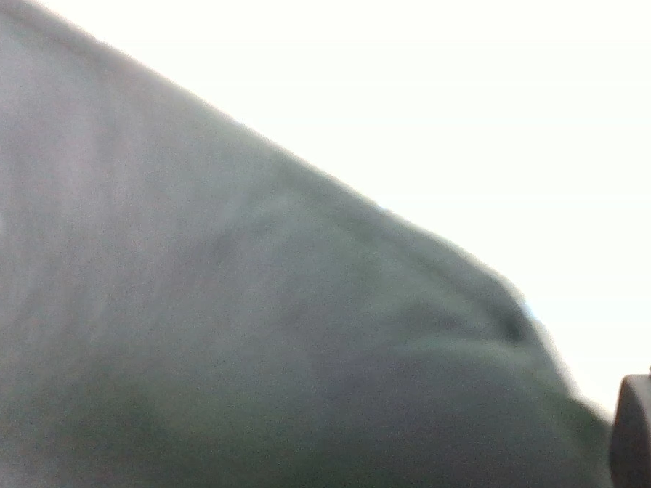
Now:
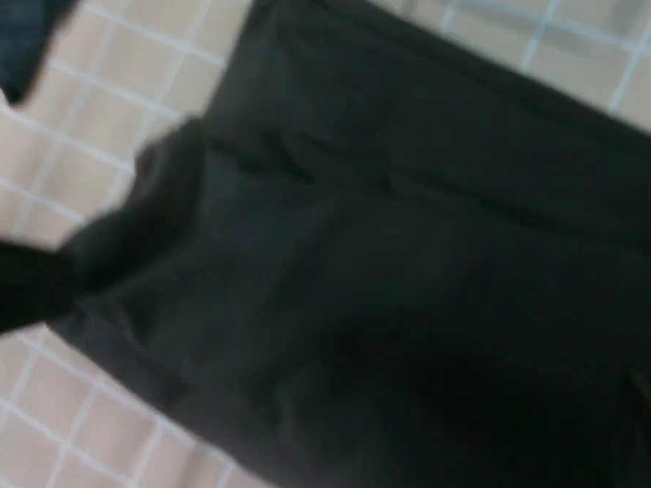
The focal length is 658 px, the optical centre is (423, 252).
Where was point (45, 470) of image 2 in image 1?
out of view
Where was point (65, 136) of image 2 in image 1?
out of view
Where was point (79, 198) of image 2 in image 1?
out of view
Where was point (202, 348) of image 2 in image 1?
out of view
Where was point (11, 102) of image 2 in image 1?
out of view
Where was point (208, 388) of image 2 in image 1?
out of view
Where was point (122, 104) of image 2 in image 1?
out of view
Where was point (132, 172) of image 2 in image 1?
out of view
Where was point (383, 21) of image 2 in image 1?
out of view
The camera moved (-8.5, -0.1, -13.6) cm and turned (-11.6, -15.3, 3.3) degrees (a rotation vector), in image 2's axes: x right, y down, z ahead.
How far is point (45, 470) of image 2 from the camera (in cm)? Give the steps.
Match in image 1: out of view, so can't triangulate
Depth ≈ 37.5 cm
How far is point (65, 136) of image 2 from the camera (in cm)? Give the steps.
Match in image 1: out of view, so can't triangulate
Depth ≈ 40.4 cm
